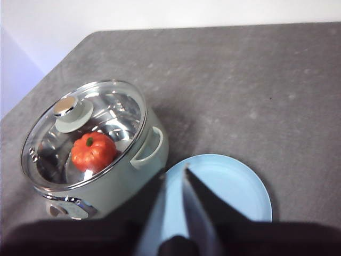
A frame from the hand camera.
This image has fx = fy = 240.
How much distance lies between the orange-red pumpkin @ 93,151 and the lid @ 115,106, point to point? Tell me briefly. That's roughly 11.7 cm.
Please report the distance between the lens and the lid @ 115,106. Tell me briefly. About 50.5 cm from the camera.
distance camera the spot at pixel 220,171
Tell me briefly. I'd estimate 44.0 cm.
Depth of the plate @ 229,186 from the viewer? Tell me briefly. Estimated at 41.9 cm.
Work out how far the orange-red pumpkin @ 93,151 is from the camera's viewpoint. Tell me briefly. Estimated at 42.7 cm.
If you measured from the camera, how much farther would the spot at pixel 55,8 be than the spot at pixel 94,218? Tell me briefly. by 63.2 cm
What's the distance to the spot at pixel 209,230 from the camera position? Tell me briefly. The spot at pixel 209,230 sits about 7.8 cm away.
